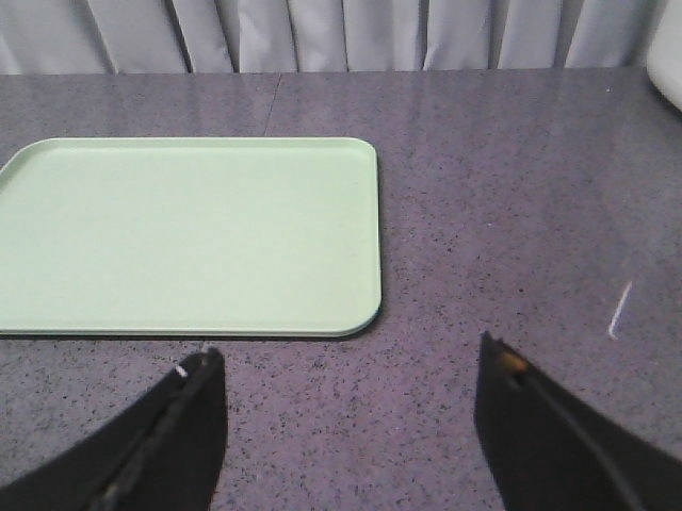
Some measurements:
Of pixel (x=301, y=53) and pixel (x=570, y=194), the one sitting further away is pixel (x=301, y=53).
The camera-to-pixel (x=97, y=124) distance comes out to 632 millimetres.
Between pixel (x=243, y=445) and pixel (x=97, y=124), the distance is 469 millimetres.
